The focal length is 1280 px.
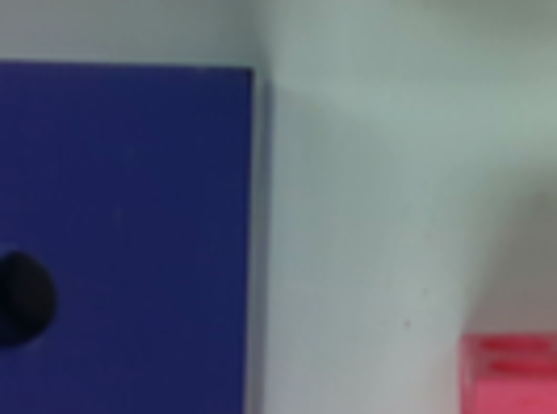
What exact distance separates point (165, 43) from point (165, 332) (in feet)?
0.190

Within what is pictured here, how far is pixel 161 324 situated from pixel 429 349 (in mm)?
55

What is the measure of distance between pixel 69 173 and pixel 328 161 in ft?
0.165

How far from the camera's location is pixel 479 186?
9.44 inches

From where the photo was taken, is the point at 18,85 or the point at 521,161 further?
the point at 521,161

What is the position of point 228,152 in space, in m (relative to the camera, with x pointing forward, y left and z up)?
(0.215, 0.008, 0.009)

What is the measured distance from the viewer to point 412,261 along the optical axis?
242 millimetres

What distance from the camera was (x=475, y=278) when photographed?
0.792ft

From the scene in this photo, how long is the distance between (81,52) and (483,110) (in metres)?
0.076

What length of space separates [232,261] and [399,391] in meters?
0.049

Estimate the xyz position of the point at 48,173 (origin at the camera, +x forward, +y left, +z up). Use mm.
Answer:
(218, 38, 6)

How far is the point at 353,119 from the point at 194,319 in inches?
2.01

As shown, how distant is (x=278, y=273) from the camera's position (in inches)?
9.64

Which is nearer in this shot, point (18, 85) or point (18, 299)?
point (18, 85)

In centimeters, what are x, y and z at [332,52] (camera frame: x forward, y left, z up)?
(24.1, -1.0, 2.9)

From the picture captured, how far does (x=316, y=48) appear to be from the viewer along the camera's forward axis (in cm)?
24.1

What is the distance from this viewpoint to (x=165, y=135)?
0.215 m

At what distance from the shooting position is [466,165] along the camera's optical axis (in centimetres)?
24.0

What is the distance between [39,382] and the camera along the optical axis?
220 millimetres

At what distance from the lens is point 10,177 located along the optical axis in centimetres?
21.9
